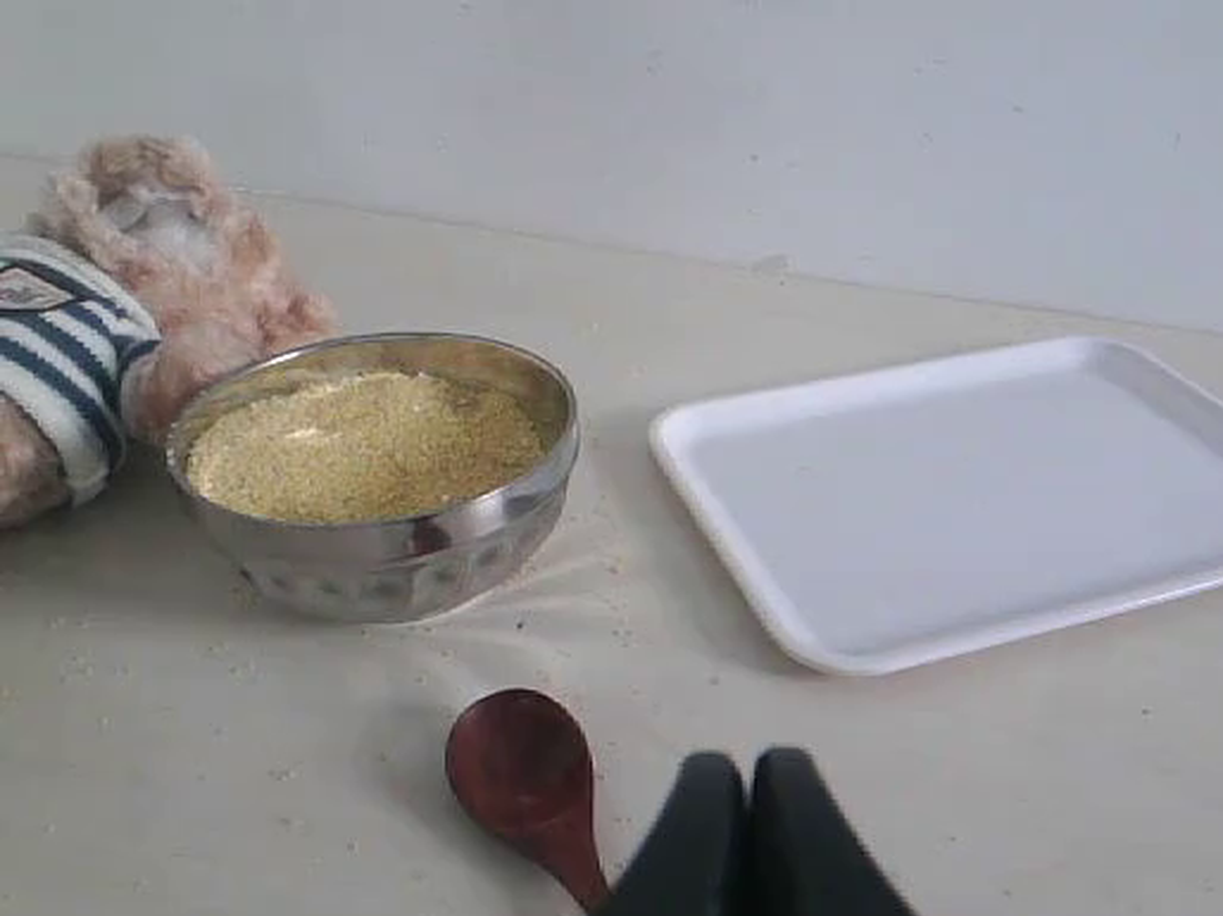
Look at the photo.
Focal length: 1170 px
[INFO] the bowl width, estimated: 13 centimetres
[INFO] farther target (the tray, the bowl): the tray
